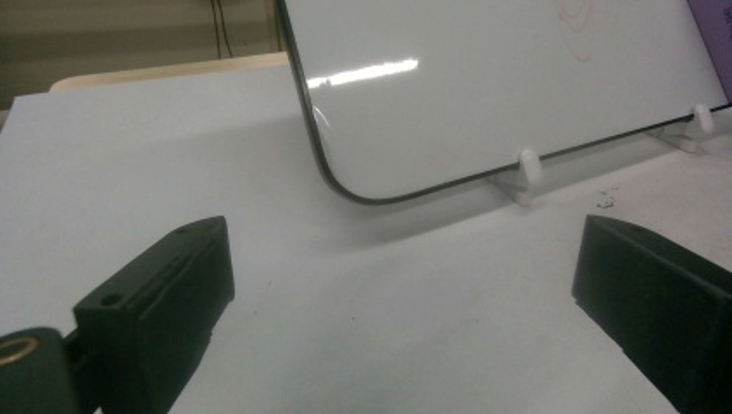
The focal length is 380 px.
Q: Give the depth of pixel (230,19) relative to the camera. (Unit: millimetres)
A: 1256 millimeters
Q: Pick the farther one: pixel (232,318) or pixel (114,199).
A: pixel (114,199)
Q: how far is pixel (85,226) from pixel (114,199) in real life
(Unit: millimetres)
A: 25 millimeters
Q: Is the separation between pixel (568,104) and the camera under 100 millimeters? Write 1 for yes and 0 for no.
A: 0
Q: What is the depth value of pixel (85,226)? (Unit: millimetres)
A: 210 millimeters
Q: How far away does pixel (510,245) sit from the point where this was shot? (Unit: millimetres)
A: 208 millimeters
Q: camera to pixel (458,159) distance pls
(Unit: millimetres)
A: 209 millimeters
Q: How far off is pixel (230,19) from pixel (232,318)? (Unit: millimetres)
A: 1342 millimeters
